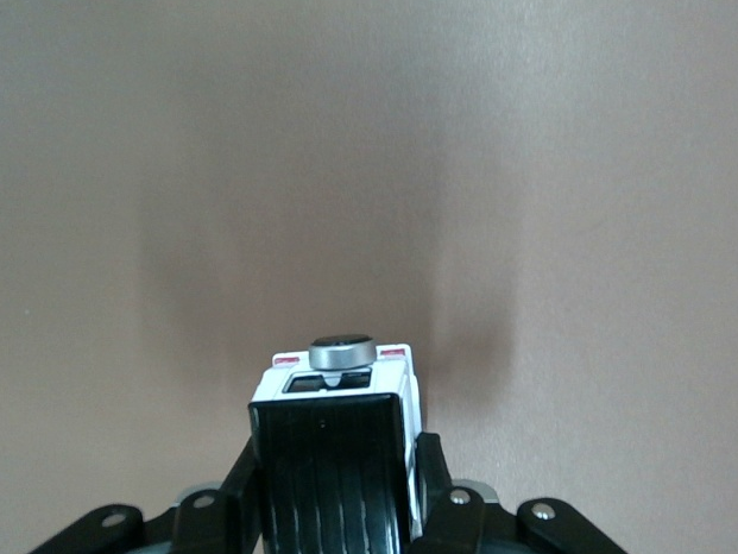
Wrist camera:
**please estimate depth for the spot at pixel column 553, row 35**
Roughly 155 mm

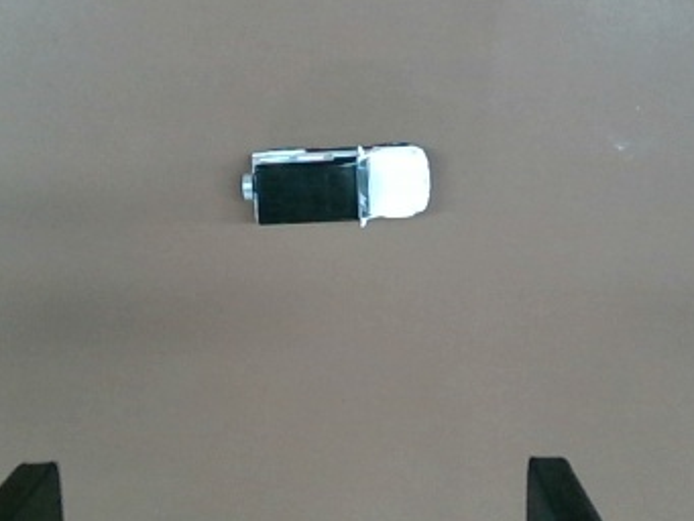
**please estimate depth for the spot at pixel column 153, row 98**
Roughly 567 mm

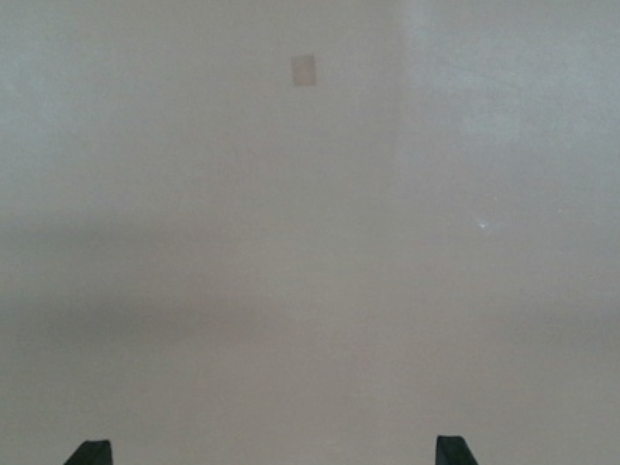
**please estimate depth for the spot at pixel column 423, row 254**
Roughly 580 mm

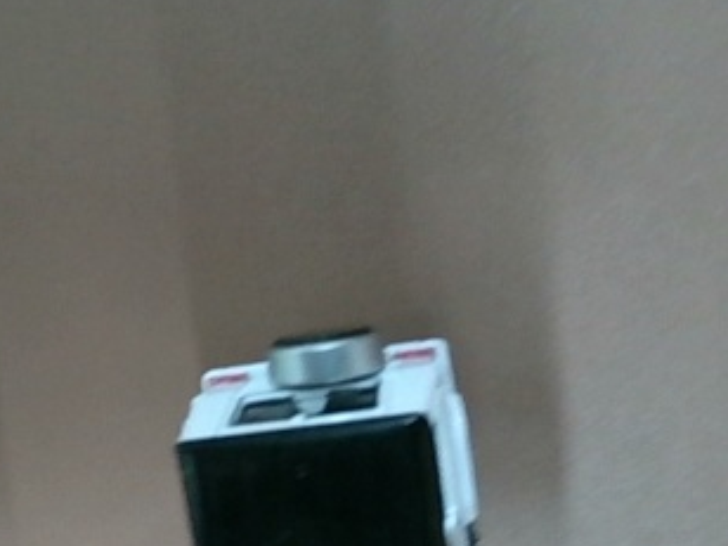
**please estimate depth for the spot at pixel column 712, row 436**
Roughly 188 mm

